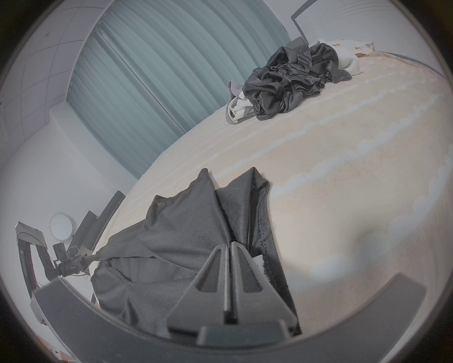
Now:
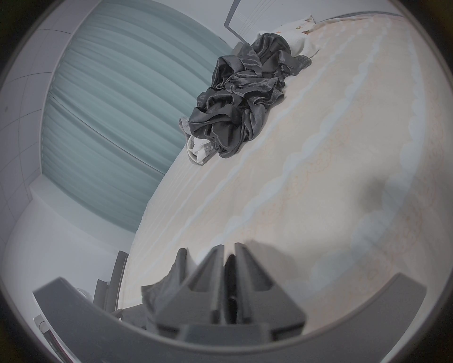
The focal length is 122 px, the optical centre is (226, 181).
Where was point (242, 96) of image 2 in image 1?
[289, 81]
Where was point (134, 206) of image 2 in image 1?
[146, 153]
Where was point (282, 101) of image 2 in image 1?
[317, 96]
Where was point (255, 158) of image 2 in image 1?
[285, 122]
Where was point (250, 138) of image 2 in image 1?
[284, 111]
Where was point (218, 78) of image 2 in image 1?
[274, 62]
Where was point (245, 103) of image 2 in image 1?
[290, 87]
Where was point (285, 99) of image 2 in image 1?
[319, 95]
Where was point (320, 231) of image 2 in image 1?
[316, 154]
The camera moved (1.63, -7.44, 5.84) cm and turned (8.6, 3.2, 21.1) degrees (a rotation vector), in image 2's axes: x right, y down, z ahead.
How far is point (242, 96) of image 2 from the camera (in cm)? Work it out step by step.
Same point in image 1: (289, 81)
Lens distortion: too large to triangulate
Depth by eye: about 17.9 cm
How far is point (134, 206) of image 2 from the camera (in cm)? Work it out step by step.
Same point in image 1: (146, 153)
Lens distortion: too large to triangulate
Depth by eye: about 168.0 cm
